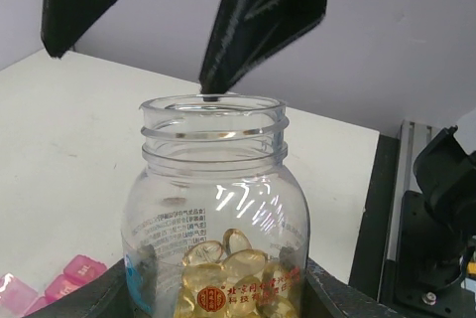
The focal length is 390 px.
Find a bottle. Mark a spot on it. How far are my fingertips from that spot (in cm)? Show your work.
Where the fingertips would meet: at (218, 255), depth ≈ 14.9 cm
Bottle: at (214, 229), depth ≈ 8.6 cm
Ahead = object depth - fingertip depth = 8.6 - 14.9 = -6.3 cm
Right of the fingertips ≈ 0.0 cm
Down from the fingertips ≈ -1.3 cm
Total distance = √(ahead² + right² + down²) = √((-6.3)² + 0.0² + (-1.3)²) = 6.4 cm
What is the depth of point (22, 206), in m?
0.487
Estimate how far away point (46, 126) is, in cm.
61.1
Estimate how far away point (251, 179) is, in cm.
8.6
